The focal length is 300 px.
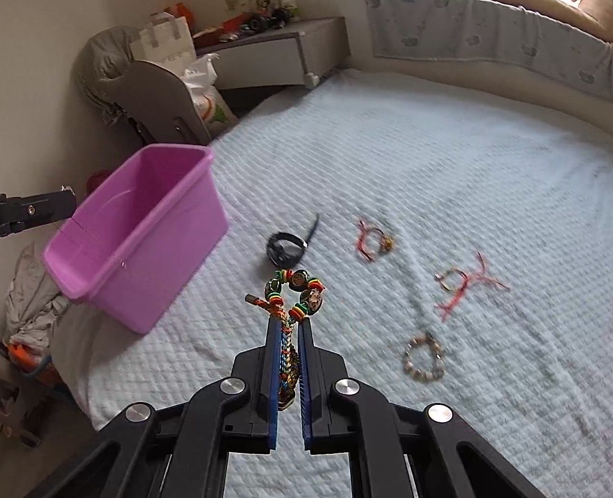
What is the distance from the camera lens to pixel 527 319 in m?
0.391

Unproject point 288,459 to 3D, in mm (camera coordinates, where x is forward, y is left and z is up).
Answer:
(330, 19, -283)

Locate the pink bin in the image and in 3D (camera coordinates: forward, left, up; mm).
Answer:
[150, 230], at (409, 237, 30)

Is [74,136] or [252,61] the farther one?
[74,136]

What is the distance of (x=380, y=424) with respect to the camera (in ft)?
0.203

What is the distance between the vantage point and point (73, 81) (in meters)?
0.927

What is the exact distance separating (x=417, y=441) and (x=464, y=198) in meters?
0.628

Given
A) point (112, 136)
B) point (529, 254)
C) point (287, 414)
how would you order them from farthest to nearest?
point (112, 136), point (529, 254), point (287, 414)

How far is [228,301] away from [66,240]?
37.6cm

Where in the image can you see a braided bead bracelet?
[293,293]

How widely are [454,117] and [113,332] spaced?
1094 mm

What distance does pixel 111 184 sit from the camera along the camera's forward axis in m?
0.541

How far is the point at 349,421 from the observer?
7.0cm

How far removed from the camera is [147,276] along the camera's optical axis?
44.8cm

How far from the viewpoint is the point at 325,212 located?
61.3 centimetres

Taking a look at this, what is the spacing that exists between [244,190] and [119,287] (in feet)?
1.303

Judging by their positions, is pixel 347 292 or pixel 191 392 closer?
pixel 191 392

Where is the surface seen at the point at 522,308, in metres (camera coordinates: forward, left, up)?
(0.406, -0.372, -0.096)

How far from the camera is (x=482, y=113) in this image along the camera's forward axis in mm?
801
